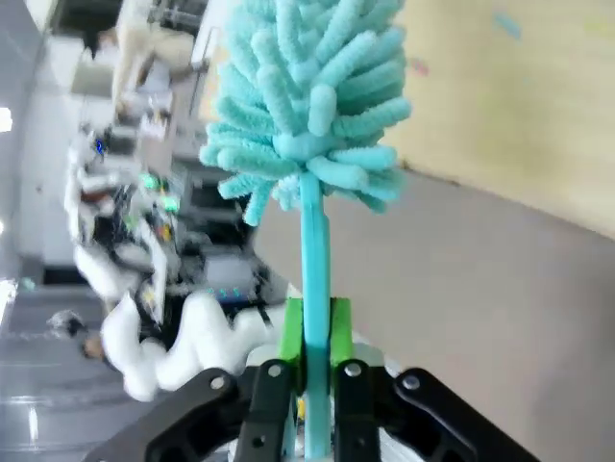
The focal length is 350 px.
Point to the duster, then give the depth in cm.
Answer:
(307, 97), 10.6 cm

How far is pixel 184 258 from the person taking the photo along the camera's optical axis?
2.41m

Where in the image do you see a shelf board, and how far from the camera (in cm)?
(538, 107), 18.9 cm

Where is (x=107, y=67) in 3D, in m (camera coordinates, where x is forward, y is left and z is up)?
(4.853, 3.501, 2.969)

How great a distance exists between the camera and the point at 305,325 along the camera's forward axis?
121mm

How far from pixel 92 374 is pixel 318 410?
4500mm

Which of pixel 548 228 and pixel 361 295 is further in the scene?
pixel 361 295

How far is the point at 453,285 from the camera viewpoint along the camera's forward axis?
597 millimetres

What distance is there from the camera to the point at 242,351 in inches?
35.54

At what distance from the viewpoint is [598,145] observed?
0.16 meters

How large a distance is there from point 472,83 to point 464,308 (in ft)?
1.50

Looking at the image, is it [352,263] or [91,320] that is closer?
[352,263]

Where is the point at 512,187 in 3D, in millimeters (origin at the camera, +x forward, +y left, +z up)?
(210, -143, 35)

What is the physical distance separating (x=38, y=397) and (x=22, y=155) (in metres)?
4.19

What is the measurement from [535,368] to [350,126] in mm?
566

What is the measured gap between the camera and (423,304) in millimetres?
649

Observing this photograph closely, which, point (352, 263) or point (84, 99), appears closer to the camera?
point (352, 263)

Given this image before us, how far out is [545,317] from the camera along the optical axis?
0.46 metres

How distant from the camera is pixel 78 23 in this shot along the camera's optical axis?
4202mm
